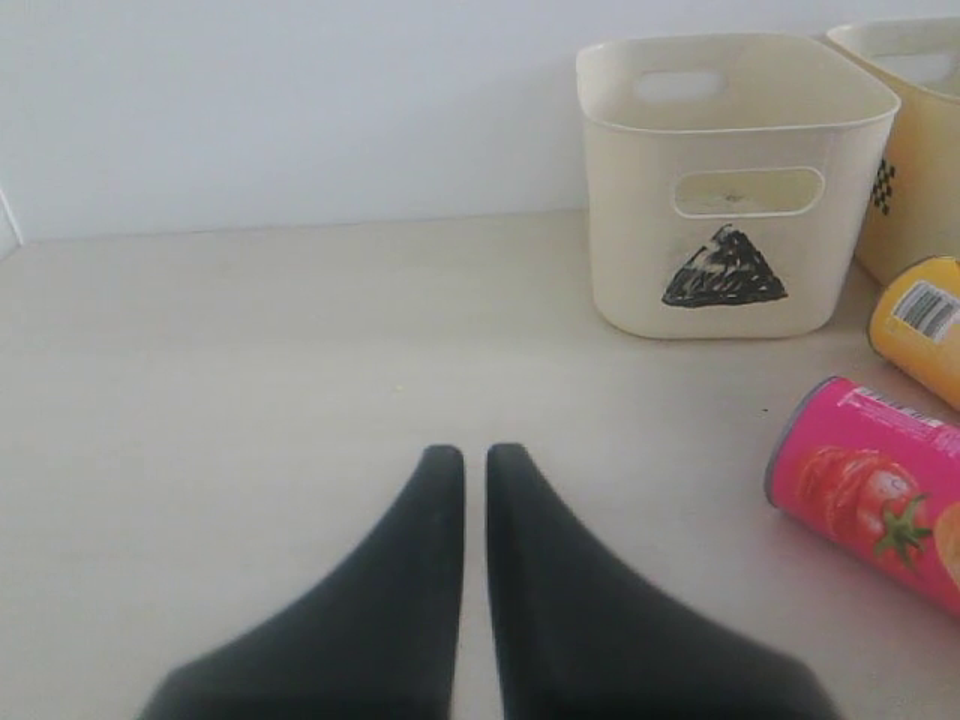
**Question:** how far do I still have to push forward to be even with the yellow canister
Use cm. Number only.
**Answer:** 25.1

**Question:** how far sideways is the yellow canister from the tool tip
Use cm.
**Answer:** right by 21.8

